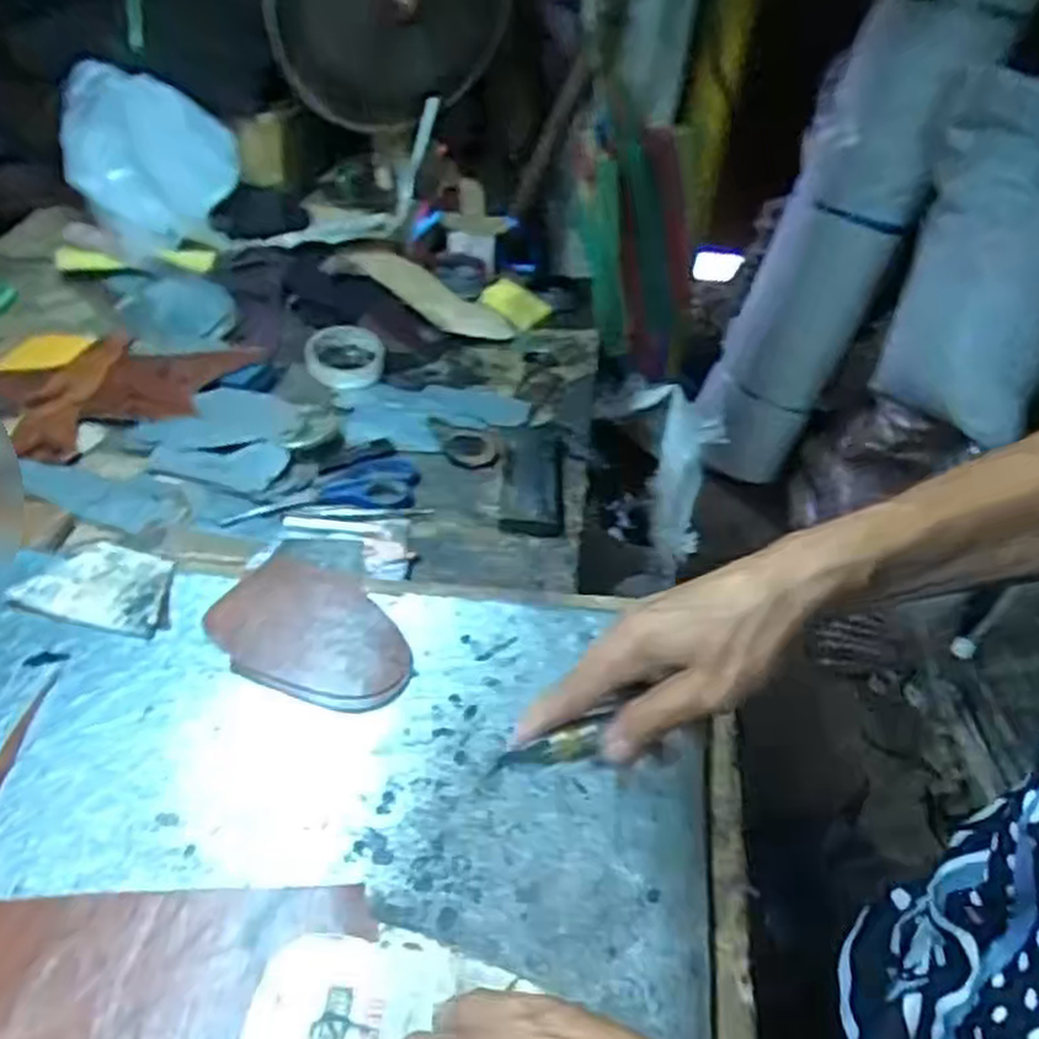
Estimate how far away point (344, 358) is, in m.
0.941
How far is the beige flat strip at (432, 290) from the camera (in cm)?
108.2
